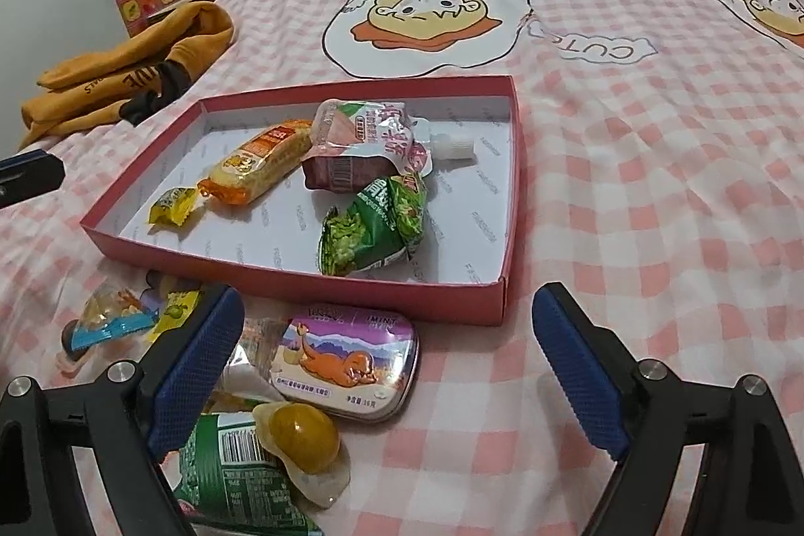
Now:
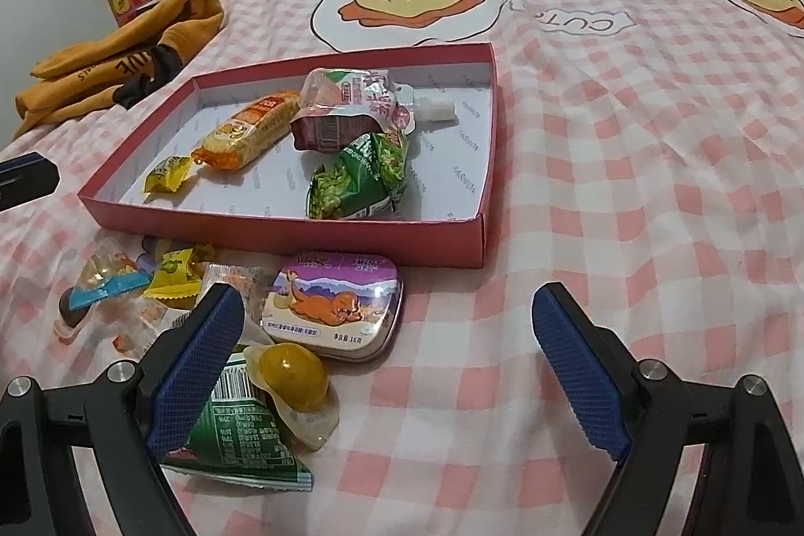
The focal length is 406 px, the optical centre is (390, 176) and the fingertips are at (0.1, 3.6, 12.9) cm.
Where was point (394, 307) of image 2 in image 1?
[409, 368]
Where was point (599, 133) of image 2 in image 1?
[623, 177]
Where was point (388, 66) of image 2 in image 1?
[403, 97]
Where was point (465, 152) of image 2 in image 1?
[485, 196]
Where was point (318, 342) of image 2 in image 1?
[330, 403]
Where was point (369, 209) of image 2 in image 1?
[384, 260]
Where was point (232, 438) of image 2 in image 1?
[242, 500]
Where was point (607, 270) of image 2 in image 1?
[630, 331]
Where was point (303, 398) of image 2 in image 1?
[314, 460]
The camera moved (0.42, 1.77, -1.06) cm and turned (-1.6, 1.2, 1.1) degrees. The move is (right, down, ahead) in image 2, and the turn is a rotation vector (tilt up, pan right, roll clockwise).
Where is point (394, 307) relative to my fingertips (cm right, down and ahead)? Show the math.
In image 1: (409, 368)
Lens distortion: too large to triangulate
Depth by eye ~ 15.8 cm
Right of the camera ~ 0.2 cm
Down from the camera ~ 5.3 cm
From the fingertips = (right, down, depth) - fingertips = (0.2, 5.3, 15.8) - (0.1, 3.6, 12.9) = (0.1, 1.7, 2.9) cm
Would the fingertips close on that exact spot? no
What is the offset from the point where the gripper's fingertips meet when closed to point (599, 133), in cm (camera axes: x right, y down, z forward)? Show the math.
In image 1: (623, 177)
Lens distortion: too large to triangulate
Depth by eye ~ 21.5 cm
Right of the camera ~ 12.3 cm
Down from the camera ~ -2.5 cm
From the fingertips = (right, down, depth) - fingertips = (12.3, -2.5, 21.5) - (0.1, 3.6, 12.9) = (12.2, -6.1, 8.6) cm
Would the fingertips close on that exact spot? no
